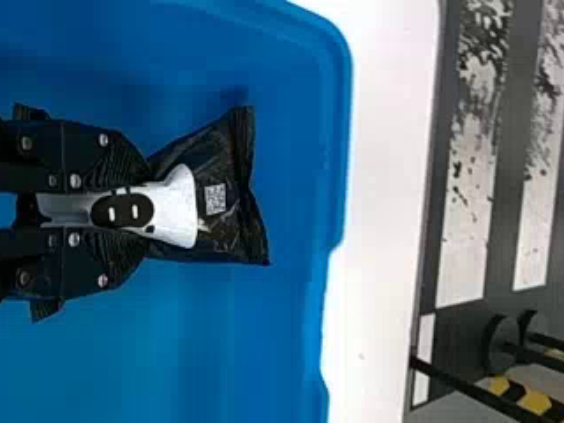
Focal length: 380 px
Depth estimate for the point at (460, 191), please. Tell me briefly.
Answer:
About 176 centimeters from the camera.
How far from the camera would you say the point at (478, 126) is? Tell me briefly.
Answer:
Approximately 180 centimeters.
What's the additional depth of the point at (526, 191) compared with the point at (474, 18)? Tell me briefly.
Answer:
Around 44 centimeters, I think.
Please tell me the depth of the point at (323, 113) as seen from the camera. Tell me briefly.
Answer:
Roughly 21 centimeters from the viewpoint.
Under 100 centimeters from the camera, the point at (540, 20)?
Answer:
no
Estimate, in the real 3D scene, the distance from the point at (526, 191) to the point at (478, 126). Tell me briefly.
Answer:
Straight line: 61 centimeters.
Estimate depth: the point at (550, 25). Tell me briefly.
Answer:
About 210 centimeters.
